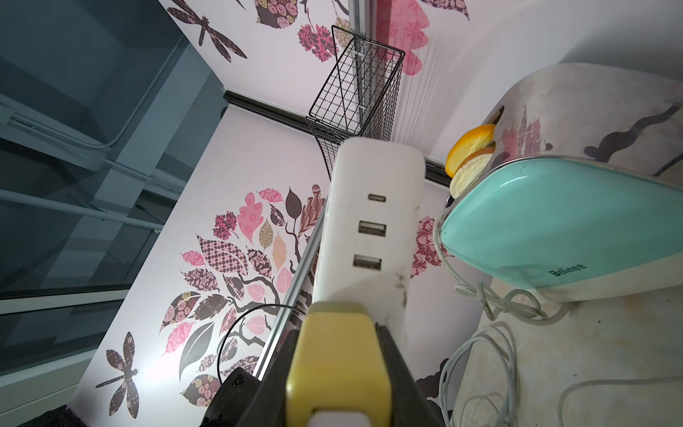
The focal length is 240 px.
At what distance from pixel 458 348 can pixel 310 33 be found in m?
0.708

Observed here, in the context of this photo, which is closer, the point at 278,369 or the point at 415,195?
the point at 278,369

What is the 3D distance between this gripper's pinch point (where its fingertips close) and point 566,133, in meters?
0.279

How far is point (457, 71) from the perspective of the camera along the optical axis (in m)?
0.401

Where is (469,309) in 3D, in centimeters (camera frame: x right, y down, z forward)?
(35.4, 25.2, 61.8)

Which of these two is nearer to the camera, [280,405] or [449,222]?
[280,405]

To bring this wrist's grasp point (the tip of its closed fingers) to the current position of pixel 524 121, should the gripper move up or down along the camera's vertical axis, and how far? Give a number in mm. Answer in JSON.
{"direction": "up", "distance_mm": 134}

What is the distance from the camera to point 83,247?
178.9 centimetres

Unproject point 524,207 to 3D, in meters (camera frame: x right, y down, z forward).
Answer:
(0.202, 0.002, 0.251)

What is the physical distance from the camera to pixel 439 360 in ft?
1.979

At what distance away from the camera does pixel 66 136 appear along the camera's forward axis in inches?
63.81

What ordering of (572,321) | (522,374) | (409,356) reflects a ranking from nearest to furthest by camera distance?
(572,321), (522,374), (409,356)

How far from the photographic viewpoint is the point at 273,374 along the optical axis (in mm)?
71

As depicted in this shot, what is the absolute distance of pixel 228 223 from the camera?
2.481 feet

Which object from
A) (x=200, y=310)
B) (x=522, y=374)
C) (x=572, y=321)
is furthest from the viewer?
(x=200, y=310)

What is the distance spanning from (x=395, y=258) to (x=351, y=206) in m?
0.027

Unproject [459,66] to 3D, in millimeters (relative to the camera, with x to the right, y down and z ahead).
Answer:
(208, -212, 391)

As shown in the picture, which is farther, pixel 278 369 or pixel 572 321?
pixel 572 321

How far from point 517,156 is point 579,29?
0.185 meters

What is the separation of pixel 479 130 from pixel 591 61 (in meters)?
0.152

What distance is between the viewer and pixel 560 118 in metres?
0.235

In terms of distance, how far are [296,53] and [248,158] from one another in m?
0.374

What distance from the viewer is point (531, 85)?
27.6 centimetres

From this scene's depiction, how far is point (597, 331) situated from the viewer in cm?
28.6

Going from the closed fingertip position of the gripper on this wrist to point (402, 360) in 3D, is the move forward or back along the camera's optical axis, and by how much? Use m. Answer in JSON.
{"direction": "back", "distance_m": 0.019}

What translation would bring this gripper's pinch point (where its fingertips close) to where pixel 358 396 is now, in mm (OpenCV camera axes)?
(6, -5, -34)

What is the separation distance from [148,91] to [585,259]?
8.574ft
